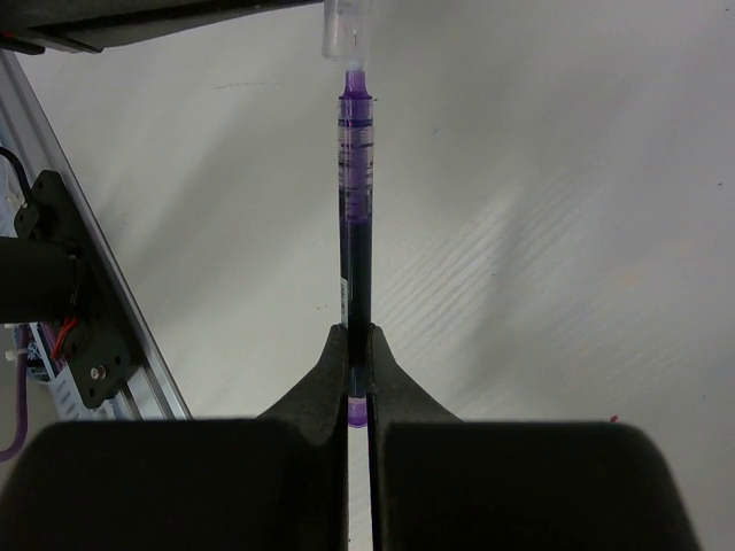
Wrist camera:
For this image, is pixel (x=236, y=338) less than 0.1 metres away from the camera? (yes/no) no
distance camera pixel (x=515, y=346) 195 millimetres
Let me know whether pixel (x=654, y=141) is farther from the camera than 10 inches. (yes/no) no
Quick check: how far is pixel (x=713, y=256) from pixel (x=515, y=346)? 80 millimetres
